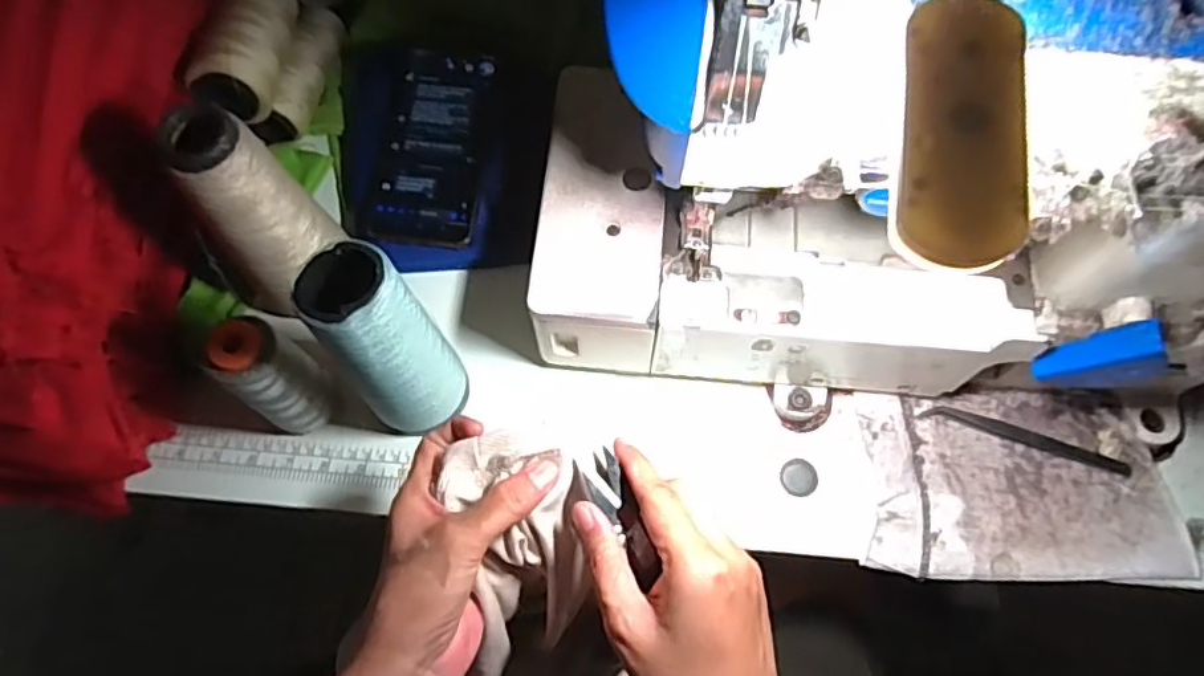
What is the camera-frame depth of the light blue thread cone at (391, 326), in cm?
43.7
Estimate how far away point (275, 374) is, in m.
0.45
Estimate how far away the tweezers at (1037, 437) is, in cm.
50.1
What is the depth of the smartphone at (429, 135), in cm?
55.6
